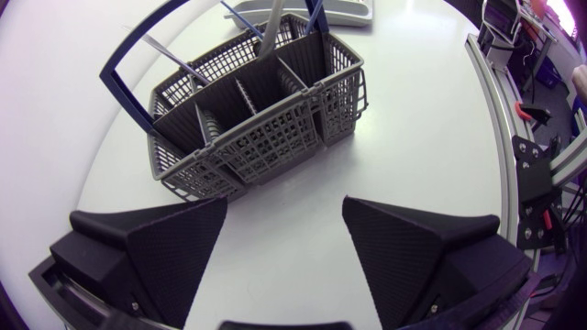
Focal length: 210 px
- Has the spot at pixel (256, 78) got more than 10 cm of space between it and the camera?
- Yes.
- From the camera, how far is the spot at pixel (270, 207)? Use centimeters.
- Around 24.7 cm.
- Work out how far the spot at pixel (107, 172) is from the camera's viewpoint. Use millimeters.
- Roughly 362 mm.
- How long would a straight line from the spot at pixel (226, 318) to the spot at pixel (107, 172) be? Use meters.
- Looks like 0.421 m.
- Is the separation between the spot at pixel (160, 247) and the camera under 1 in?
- No.
